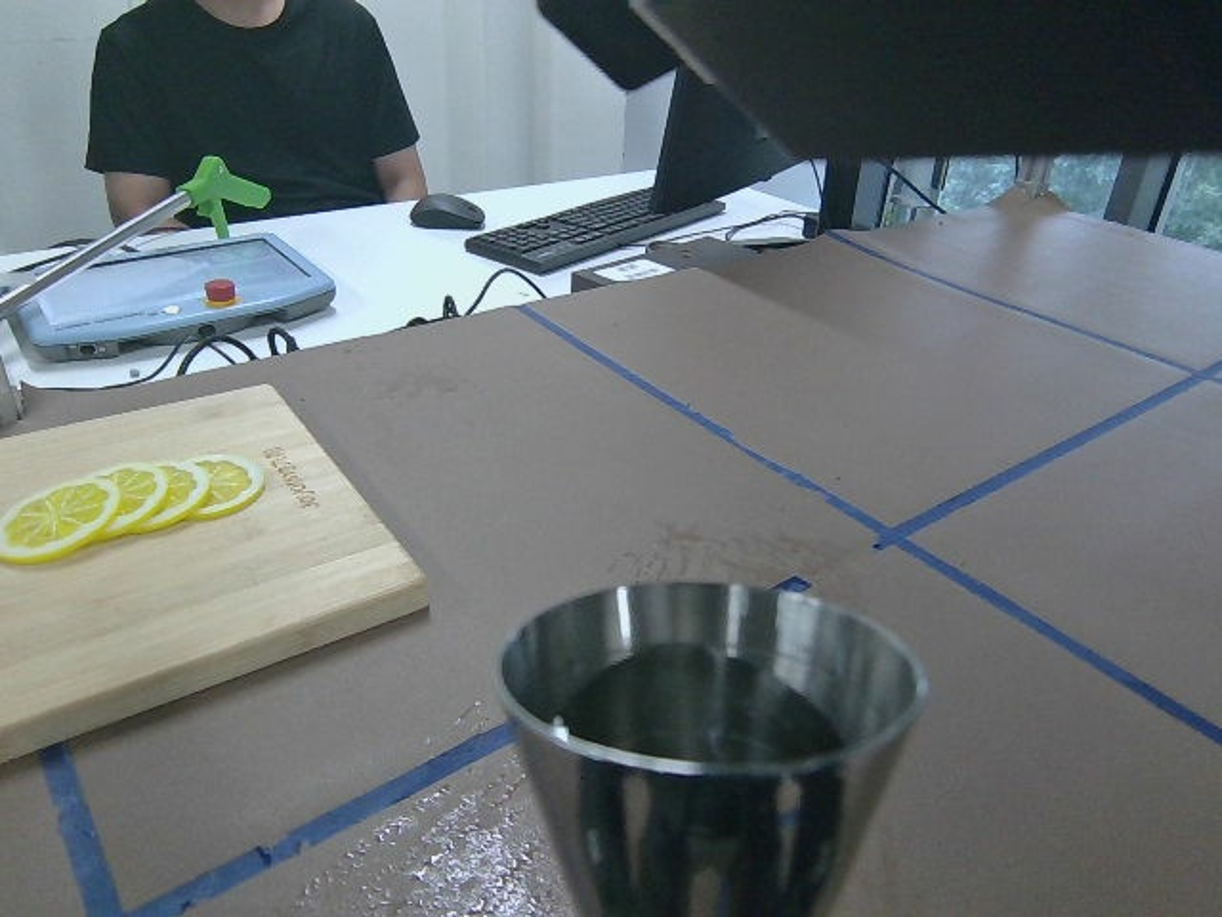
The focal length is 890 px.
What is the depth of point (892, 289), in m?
0.85
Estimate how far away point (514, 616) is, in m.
0.42
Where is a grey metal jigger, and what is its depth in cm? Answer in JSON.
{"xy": [711, 730], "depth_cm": 10.9}
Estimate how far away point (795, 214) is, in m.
1.40
